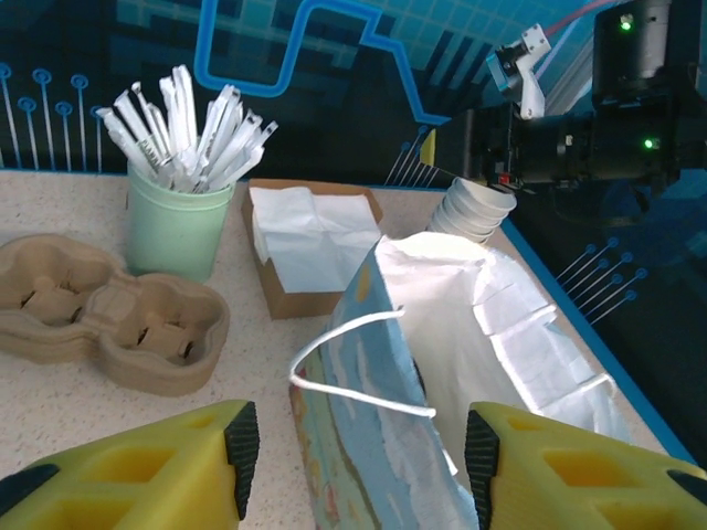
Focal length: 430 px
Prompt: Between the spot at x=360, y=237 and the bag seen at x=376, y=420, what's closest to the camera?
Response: bag seen at x=376, y=420

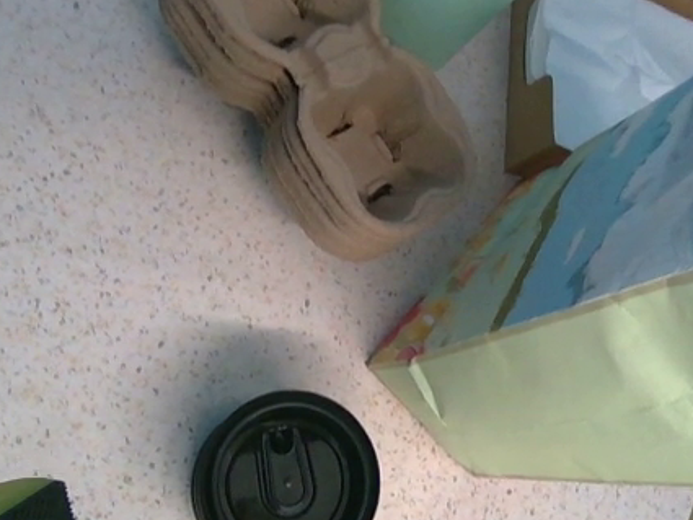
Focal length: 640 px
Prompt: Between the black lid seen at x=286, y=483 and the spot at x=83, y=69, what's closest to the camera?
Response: black lid seen at x=286, y=483

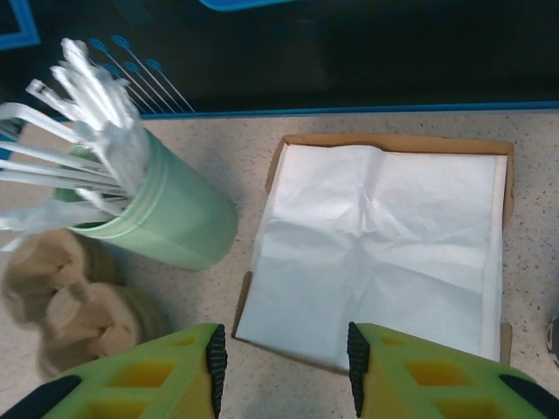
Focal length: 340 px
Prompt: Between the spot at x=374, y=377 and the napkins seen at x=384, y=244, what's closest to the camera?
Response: spot at x=374, y=377

